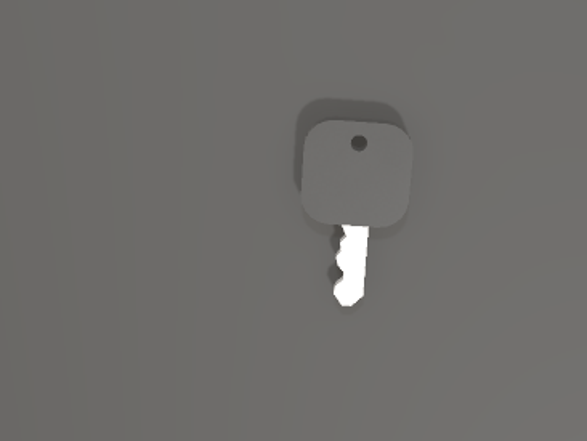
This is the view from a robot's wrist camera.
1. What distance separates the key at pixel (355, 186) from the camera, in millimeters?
238 mm.
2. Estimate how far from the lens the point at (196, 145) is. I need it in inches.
9.5 in.
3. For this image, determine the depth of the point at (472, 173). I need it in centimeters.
23.9 cm.
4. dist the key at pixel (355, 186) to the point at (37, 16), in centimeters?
8.4 cm.
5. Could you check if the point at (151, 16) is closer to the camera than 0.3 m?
Yes.
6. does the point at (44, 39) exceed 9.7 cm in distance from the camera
Yes.
